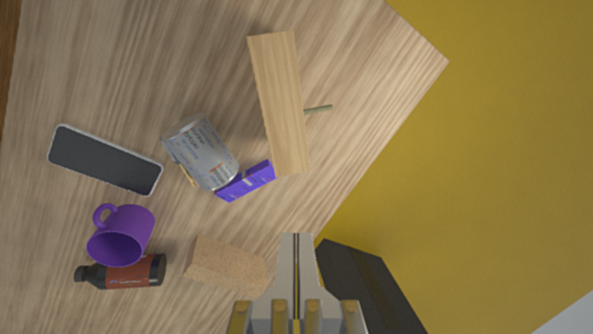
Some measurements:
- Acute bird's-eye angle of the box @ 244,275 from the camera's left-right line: 38 degrees
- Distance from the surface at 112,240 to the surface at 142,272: 8.2 centimetres
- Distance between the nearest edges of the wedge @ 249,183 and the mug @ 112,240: 13.4 centimetres
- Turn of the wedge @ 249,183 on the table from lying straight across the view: 26 degrees
